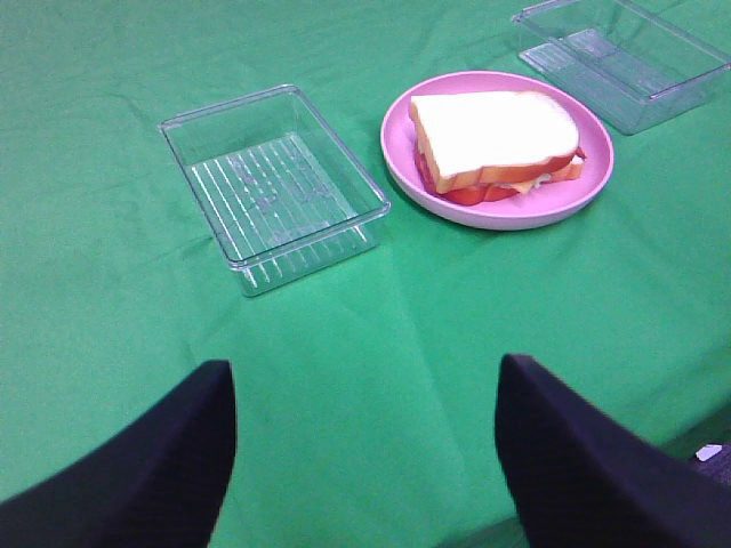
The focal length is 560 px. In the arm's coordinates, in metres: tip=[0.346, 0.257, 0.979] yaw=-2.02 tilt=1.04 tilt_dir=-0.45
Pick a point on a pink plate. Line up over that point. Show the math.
Pink plate: pixel (552, 202)
Spot straight below the gripper: below the picture
Error right in the picture ≈ 0.177 m
Error up in the picture ≈ 0.294 m
Picture right, in the arm's axes = (cos(yaw), sin(yaw)) = (cos(-2.02), sin(-2.02)) = (-0.434, -0.901)
Picture up, in the arm's axes = (-sin(yaw), cos(yaw)) = (0.901, -0.434)
Move = error right · picture right + error up · picture up = 0.177 · (-0.434, -0.901) + 0.294 · (0.901, -0.434) = (0.188, -0.287) m
Target = tip + move = (0.346, 0.257) + (0.188, -0.287) = (0.534, -0.030) m
Distance to move = √(0.188² + (-0.287)²) = 0.343 m
Already lined up (within 0.02 m)? 0.343 ≥ 0.02, so no
